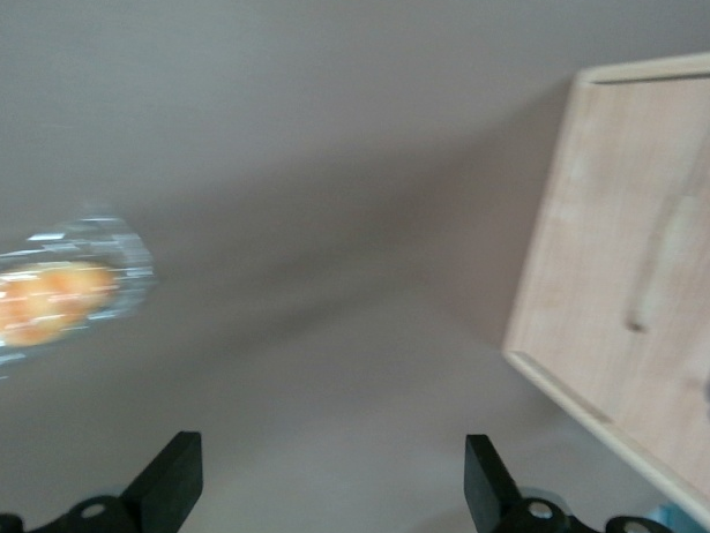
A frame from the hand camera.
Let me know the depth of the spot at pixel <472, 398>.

582 mm

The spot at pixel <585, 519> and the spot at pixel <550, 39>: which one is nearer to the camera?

the spot at pixel <550, 39>

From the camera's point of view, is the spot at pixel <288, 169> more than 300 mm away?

yes

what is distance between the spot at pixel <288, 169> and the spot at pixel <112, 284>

184 mm

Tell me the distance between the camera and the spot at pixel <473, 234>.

497 mm

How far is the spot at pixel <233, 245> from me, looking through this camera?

420 mm

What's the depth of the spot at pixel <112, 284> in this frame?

392 mm

